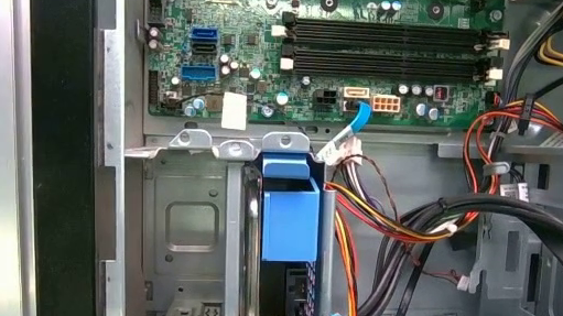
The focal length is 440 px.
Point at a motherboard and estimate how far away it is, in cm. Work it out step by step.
Pixel: (306, 14)
Endpoints: (148, 15), (501, 21)
Span in the image = sqrt((501 - 148)^2 + (21 - 15)^2) = 353 px
True span ≈ 24.6 cm
Distance = focal length * true span / span in the image = 440 * 24.6 / 353 = 30.7 cm
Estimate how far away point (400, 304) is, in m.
0.322
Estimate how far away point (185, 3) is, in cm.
28.9
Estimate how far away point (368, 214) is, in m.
0.268
